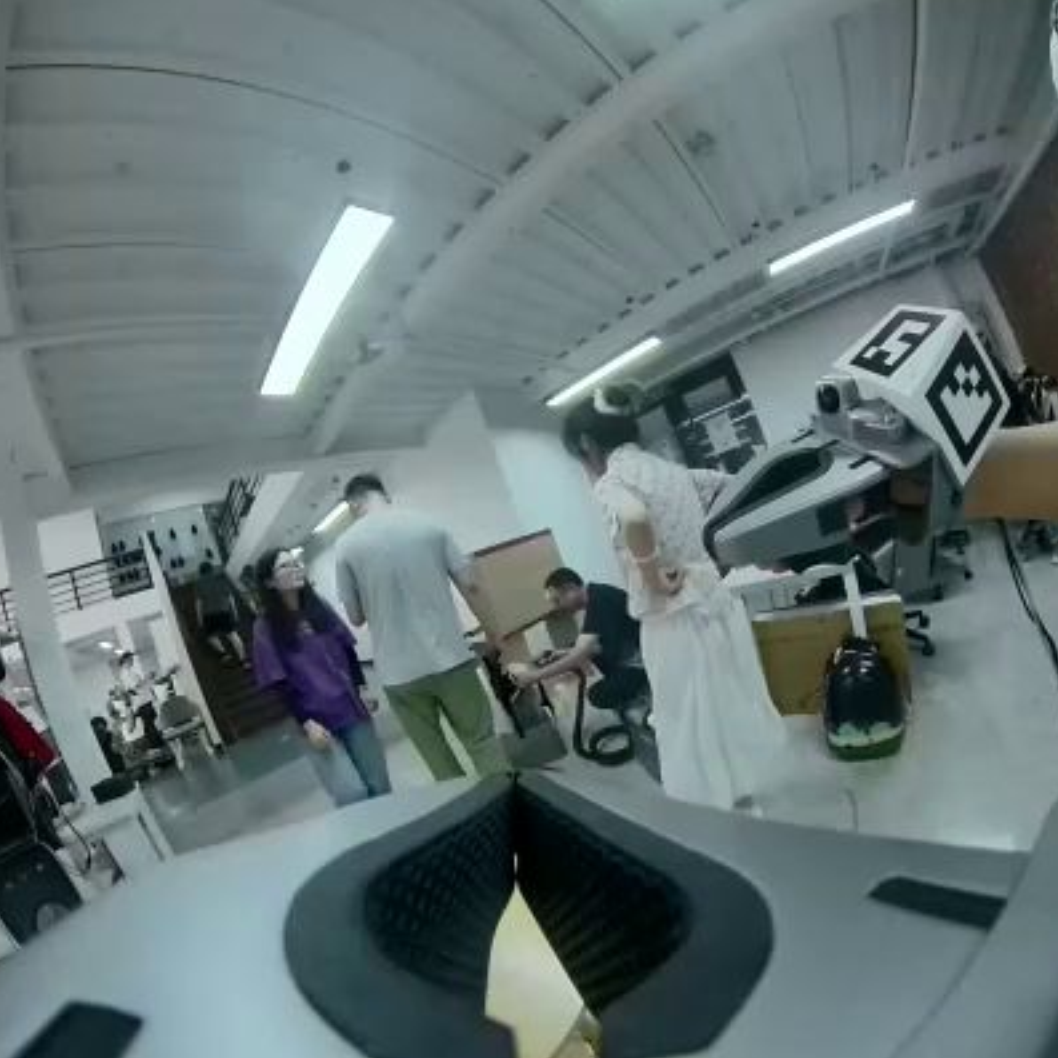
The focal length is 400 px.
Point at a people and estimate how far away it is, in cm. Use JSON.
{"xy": [302, 648], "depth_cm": 166.2}
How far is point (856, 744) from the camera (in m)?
1.152
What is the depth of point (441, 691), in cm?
158.0
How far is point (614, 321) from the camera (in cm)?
313.7
